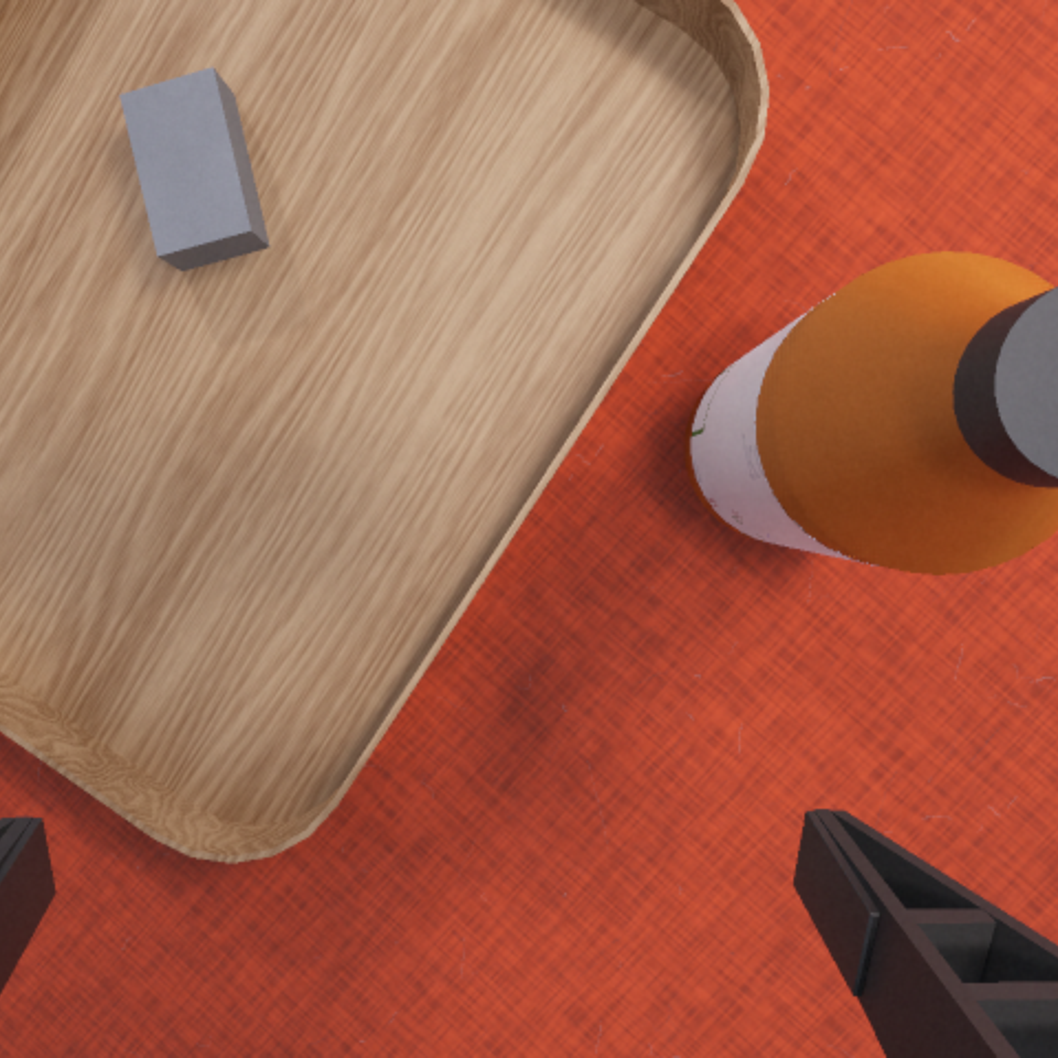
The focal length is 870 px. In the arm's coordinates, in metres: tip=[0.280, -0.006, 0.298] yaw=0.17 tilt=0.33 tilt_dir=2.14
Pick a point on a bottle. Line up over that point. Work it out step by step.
Bottle: at (920, 417)
Spot straight below the gripper: (510, 602)
Gap right in the picture ≈ 0.076 m
Gap up in the picture ≈ 0.050 m
Picture right, in the arm's axes = (cos(yaw), sin(yaw)) = (cos(0.17), sin(0.17)) = (0.986, 0.169)
Picture up, in the arm's axes = (-sin(yaw), cos(yaw)) = (-0.169, 0.986)
Move = gap right × picture right + gap up × picture up = 0.076 × (0.986, 0.169) + 0.050 × (-0.169, 0.986) = (0.066, 0.062) m
Goal = tip + move = (0.280, -0.006) + (0.066, 0.062) = (0.346, 0.056) m
Length of the move = √(0.066² + 0.062²) = 0.091 m
Lined up already (within 0.02 m)? 0.091 ≥ 0.02, so no
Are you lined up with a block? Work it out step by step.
Block: at (195, 170)
Spot straight below the gripper: (510, 602)
Gap right in the picture ≈ -0.103 m
Gap up in the picture ≈ 0.144 m
Picture right, in the arm's axes = (cos(yaw), sin(yaw)) = (cos(0.17), sin(0.17)) = (0.986, 0.169)
Picture up, in the arm's axes = (-sin(yaw), cos(yaw)) = (-0.169, 0.986)
Move = gap right × picture right + gap up × picture up = -0.103 × (0.986, 0.169) + 0.144 × (-0.169, 0.986) = (-0.126, 0.125) m
Goal = tip + move = (0.280, -0.006) + (-0.126, 0.125) = (0.154, 0.119) m
Length of the move = √((-0.126)² + 0.125²) = 0.177 m
Lined up (within 0.02 m)? 0.177 ≥ 0.02, so no
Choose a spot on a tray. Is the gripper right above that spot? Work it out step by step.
Tray: at (239, 417)
Spot straight below the gripper: (510, 602)
Gap right in the picture ≈ -0.096 m
Gap up in the picture ≈ 0.064 m
Picture right, in the arm's axes = (cos(yaw), sin(yaw)) = (cos(0.17), sin(0.17)) = (0.986, 0.169)
Picture up, in the arm's axes = (-sin(yaw), cos(yaw)) = (-0.169, 0.986)
Move = gap right × picture right + gap up × picture up = -0.096 × (0.986, 0.169) + 0.064 × (-0.169, 0.986) = (-0.105, 0.047) m
Goal = tip + move = (0.280, -0.006) + (-0.105, 0.047) = (0.175, 0.041) m
Length of the move = √((-0.105)² + 0.047²) = 0.115 m
Lined up (within 0.02 m)? 0.115 ≥ 0.02, so no
